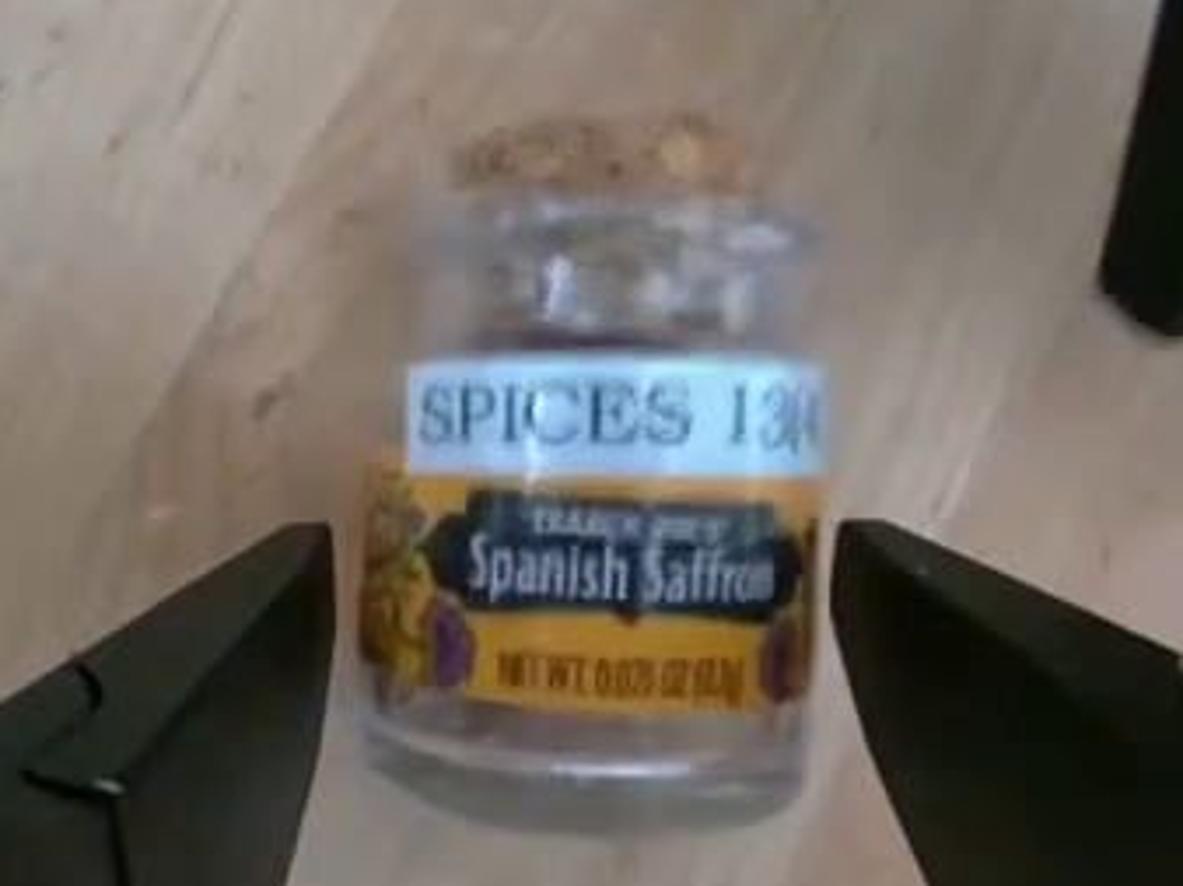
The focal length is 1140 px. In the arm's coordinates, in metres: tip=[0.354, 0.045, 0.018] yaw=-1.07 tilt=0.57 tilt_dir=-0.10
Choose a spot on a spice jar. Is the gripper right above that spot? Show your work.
Spice jar: at (586, 607)
Spot straight below the gripper: (581, 561)
Gap right in the picture ~ -0.008 m
Gap up in the picture ~ -0.002 m
Picture right, in the arm's axes = (cos(yaw), sin(yaw)) = (cos(-1.07), sin(-1.07)) = (0.480, -0.877)
Picture up, in the arm's axes = (-sin(yaw), cos(yaw)) = (0.877, 0.480)
Move = gap right * picture right + gap up * picture up = -0.008 * (0.480, -0.877) + (-0.002) * (0.877, 0.480) = (-0.006, 0.006) m
Goal = tip + move = (0.354, 0.045) + (-0.006, 0.006) = (0.348, 0.051) m
Distance to move = sqrt((-0.006)**2 + 0.006**2) = 0.008 m
Lined up (within 0.02 m)? 0.008 < 0.02, so yes
